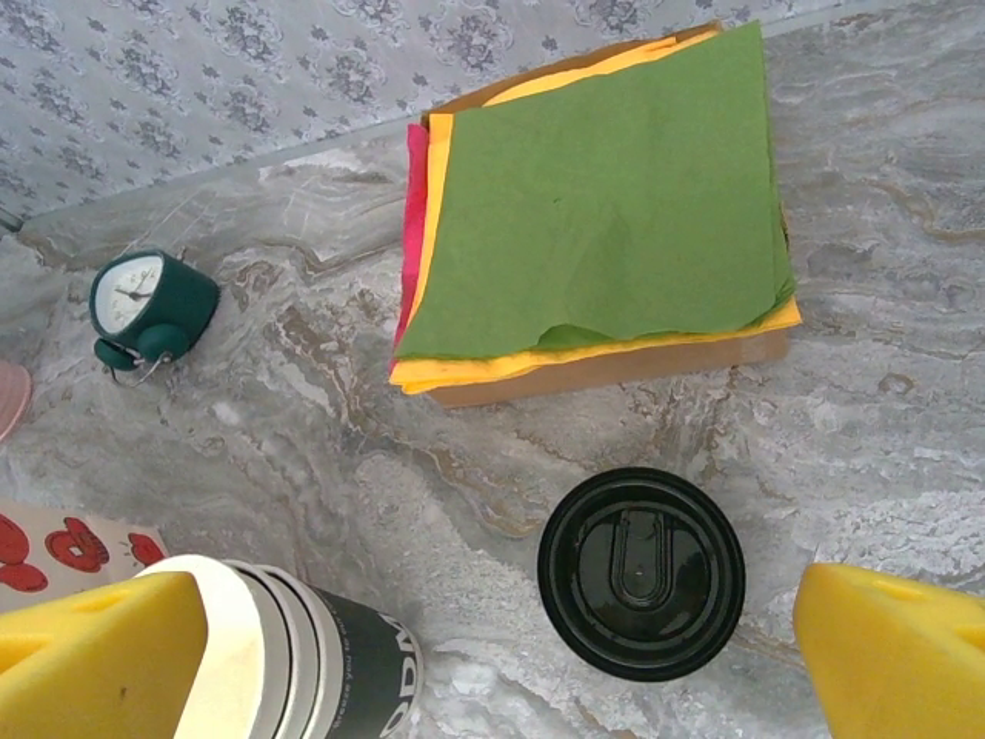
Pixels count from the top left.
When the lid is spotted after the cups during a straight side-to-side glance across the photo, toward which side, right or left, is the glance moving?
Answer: Right
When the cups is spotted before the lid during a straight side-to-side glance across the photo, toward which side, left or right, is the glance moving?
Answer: Right
